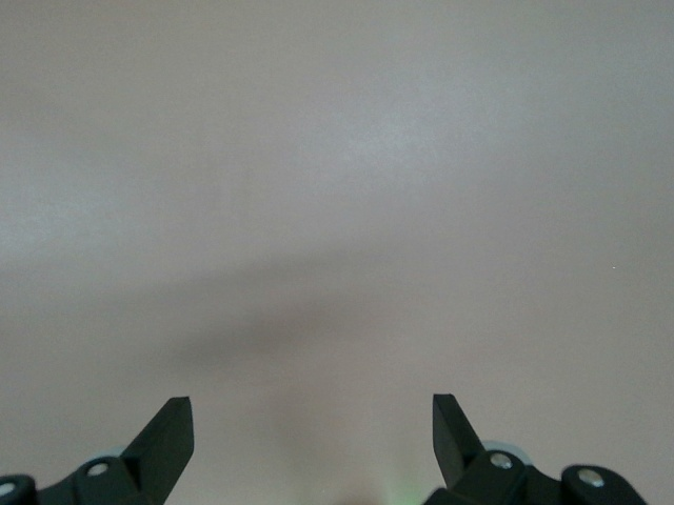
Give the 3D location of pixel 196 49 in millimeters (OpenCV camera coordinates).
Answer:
(-208, -297, 587)

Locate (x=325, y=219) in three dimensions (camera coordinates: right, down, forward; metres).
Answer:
(-0.021, -0.053, 0.625)

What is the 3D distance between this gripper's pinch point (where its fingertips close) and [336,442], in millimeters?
581

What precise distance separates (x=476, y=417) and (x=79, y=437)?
67.6 cm

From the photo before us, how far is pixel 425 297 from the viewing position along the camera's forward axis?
63.8 cm

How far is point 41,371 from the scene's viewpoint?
0.67 meters

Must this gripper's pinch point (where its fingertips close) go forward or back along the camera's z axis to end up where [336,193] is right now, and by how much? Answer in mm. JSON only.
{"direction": "forward", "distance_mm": 454}

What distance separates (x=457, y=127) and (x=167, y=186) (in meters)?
0.44

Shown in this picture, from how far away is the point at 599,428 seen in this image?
667mm

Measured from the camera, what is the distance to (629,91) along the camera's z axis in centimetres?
58.1

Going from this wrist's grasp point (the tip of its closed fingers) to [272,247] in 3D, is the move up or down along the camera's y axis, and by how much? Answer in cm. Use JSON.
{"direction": "up", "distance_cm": 7.0}

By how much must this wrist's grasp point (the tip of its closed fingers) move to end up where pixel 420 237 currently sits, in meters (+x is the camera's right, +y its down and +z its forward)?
(0.135, -0.086, 0.459)

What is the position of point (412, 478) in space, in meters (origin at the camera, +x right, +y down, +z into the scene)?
(0.124, 0.384, 0.692)

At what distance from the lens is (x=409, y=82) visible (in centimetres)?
58.7

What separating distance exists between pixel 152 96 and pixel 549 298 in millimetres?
678

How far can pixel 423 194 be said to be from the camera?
612 millimetres

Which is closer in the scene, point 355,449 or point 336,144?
point 336,144

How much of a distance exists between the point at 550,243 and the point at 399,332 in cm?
26.9

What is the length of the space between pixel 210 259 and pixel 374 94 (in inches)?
13.89

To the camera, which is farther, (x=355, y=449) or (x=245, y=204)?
(x=355, y=449)

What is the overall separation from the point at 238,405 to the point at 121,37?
59.5cm

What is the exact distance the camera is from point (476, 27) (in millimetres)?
572

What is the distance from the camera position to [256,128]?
60.3 centimetres

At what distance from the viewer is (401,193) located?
0.61m

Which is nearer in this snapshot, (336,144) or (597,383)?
(336,144)
